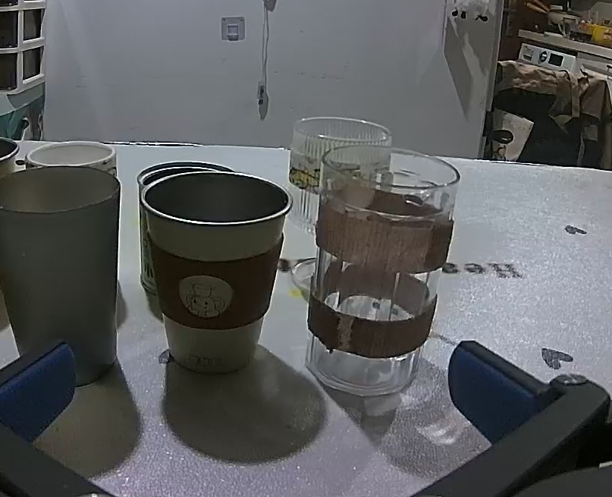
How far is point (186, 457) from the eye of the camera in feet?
0.89

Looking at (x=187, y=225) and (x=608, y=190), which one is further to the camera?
(x=608, y=190)

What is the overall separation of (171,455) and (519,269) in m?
0.36

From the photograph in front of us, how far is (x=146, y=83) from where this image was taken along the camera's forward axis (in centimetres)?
131.5

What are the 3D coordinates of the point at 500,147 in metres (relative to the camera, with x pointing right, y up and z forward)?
(0.549, 0.275, 1.507)

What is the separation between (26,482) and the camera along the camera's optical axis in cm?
6.5

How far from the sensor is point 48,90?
1289 mm

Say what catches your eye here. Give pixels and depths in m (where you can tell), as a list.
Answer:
- brown sleeve (214, 270): 0.294 m
- ribbed glass mug (339, 157)
- grey table (604, 235): 0.595 m
- white mug (72, 157)
- grey tumbler (55, 266): 0.266 m

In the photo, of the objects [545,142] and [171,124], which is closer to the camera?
[171,124]

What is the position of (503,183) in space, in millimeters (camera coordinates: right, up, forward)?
(271, 86, 741)

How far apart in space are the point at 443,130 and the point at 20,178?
4.200 feet

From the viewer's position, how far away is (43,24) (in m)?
1.21

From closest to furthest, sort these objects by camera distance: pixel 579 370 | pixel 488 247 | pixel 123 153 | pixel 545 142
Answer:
pixel 579 370
pixel 488 247
pixel 123 153
pixel 545 142

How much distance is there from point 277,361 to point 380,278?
3.88 inches

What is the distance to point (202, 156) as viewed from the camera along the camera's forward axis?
28.85 inches

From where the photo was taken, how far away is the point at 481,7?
124.1 centimetres

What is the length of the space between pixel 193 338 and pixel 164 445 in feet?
0.22

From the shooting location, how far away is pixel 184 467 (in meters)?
0.26
